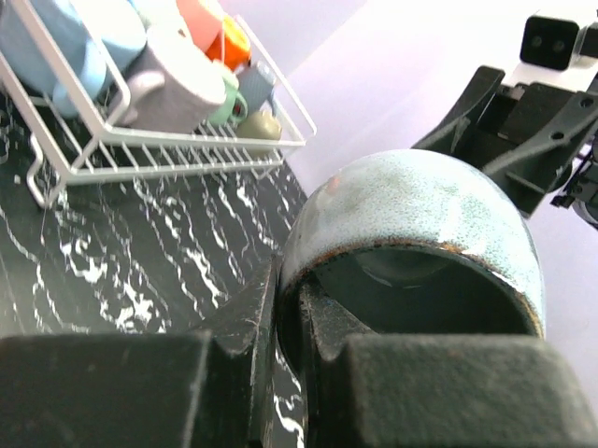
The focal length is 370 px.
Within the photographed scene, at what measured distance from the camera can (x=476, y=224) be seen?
102mm

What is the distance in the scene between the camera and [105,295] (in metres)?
0.31

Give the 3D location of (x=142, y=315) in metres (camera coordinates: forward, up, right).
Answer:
(0.332, -0.081, -0.136)

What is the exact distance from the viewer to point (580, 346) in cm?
59.6

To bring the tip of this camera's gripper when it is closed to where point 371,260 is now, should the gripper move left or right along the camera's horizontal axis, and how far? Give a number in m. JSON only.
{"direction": "right", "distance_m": 0.038}

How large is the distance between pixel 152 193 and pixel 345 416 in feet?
1.44

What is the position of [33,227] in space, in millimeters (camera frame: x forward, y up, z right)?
(298, -1, -213)

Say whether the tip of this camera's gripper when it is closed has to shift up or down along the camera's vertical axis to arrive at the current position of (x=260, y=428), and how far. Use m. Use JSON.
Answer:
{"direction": "down", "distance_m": 0.018}

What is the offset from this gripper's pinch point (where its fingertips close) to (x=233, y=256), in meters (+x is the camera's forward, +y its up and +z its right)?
(0.336, -0.020, -0.077)

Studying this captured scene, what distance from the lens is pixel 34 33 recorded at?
0.27 metres

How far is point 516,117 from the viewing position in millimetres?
307

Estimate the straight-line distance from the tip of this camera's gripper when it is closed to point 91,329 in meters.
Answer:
0.22

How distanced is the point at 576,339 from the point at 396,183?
68.3cm

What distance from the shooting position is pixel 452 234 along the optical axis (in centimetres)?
9.8

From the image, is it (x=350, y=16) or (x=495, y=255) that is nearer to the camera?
(x=495, y=255)

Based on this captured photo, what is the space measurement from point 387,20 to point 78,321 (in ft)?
2.62

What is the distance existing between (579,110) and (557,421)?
1.033 ft

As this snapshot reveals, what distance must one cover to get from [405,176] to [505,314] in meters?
0.06

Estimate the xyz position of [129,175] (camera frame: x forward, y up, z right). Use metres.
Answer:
(0.350, 0.049, -0.156)

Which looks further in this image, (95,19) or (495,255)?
(95,19)

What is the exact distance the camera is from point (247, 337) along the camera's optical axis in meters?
0.07

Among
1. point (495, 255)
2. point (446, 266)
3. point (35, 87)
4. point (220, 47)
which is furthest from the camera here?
point (220, 47)

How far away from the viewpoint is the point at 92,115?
26.6 cm

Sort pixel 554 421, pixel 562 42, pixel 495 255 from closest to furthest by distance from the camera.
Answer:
pixel 554 421 < pixel 495 255 < pixel 562 42

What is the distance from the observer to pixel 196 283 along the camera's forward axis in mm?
406

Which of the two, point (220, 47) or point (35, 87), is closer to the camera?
point (35, 87)

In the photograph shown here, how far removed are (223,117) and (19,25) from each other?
281 mm
